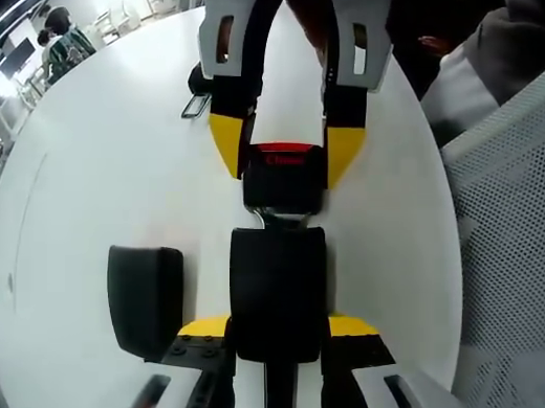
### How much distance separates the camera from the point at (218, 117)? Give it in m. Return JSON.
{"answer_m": 0.116}

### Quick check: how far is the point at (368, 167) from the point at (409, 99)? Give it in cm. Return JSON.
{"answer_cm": 10.7}

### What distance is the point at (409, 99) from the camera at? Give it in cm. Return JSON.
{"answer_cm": 17.5}

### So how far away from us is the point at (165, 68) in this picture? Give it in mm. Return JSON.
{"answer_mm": 230}

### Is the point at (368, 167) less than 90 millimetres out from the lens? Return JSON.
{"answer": false}

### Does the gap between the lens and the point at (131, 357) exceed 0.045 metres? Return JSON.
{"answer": true}

